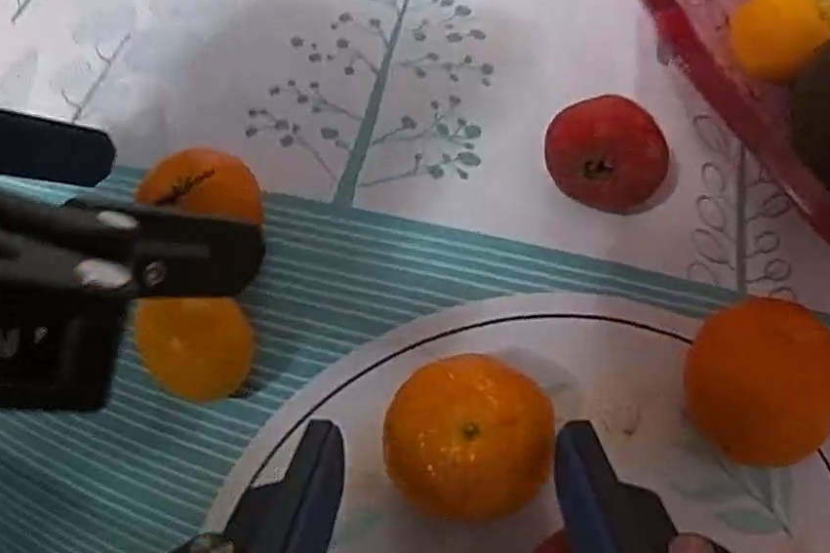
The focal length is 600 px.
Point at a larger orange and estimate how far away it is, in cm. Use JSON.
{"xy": [470, 429], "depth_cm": 12.3}
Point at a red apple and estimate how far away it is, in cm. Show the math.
Position in the image: (605, 152)
Opposite edges: (574, 103), (639, 206)
Size in pixels = sqrt((639 - 574)^2 + (206 - 103)^2) = 122 px
Real size ≈ 3.5 cm
Depth = focal length * real size / size in pixels = 600 * 3.5 / 122 = 17.2 cm
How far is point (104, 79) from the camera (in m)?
0.21
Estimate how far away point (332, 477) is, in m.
0.10
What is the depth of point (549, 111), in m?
0.20
